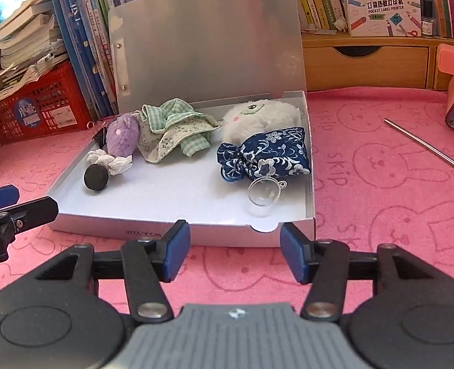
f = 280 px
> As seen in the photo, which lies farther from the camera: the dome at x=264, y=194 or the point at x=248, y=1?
point at x=248, y=1
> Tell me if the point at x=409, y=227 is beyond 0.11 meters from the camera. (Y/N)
Y
